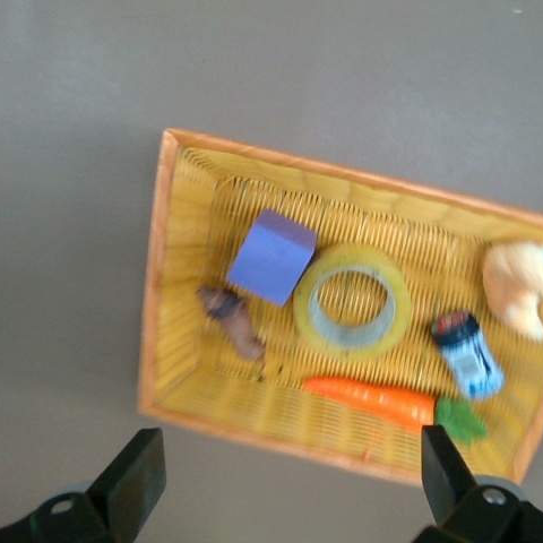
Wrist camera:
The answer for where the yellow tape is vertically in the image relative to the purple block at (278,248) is down.
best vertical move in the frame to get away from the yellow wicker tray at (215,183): down
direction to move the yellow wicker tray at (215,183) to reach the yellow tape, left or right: right
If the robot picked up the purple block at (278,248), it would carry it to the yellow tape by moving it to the right in the frame.
